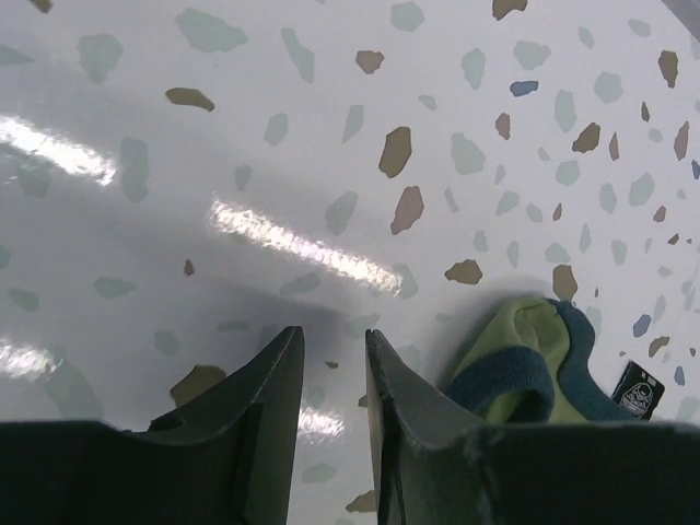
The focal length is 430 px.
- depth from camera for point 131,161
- Approx. 13.0 centimetres.
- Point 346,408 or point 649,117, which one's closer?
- Point 346,408.
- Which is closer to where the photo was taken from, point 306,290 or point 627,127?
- Point 306,290.
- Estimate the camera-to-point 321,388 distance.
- Approx. 16.6 centimetres.
